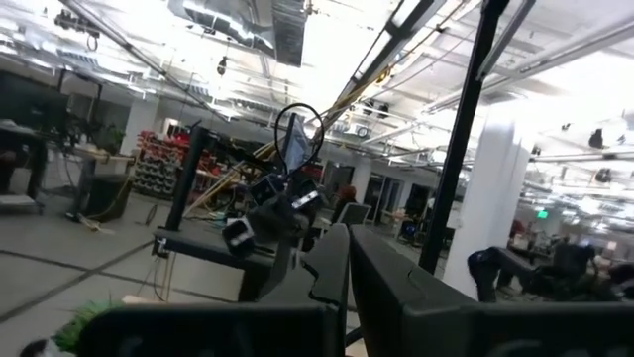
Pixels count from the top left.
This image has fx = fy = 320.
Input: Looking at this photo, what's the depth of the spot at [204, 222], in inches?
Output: 54.5in.
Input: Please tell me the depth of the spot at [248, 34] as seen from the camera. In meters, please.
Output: 3.946m.
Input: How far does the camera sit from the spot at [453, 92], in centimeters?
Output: 448.8cm.
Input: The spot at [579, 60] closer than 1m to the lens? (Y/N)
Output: N.
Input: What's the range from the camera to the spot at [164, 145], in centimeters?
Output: 509.4cm.
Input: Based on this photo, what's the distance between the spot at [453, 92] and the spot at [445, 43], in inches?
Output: 44.2in.
